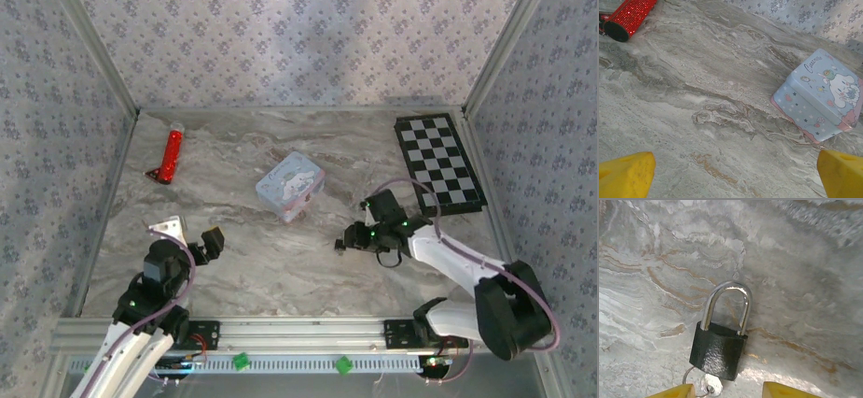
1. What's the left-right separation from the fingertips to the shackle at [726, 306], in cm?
left by 0.1 cm
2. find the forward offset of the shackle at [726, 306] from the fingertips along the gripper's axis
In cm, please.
5.0 cm
